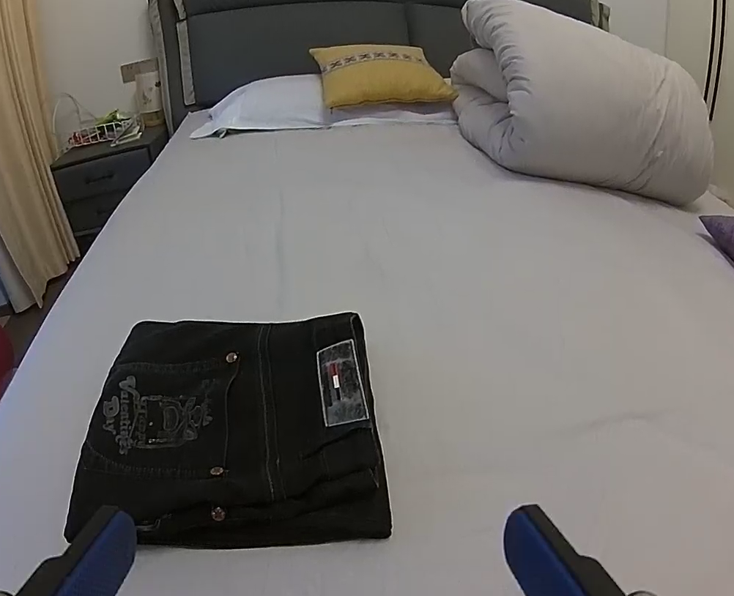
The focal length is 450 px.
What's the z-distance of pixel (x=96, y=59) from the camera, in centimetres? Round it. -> ~154 centimetres
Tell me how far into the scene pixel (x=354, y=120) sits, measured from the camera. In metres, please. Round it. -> ~1.35 metres
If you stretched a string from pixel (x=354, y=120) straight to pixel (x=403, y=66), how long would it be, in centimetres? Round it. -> ~27 centimetres
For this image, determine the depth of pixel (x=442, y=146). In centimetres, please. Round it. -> ~115 centimetres
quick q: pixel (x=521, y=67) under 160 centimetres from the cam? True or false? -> True
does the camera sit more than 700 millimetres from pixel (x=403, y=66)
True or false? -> True
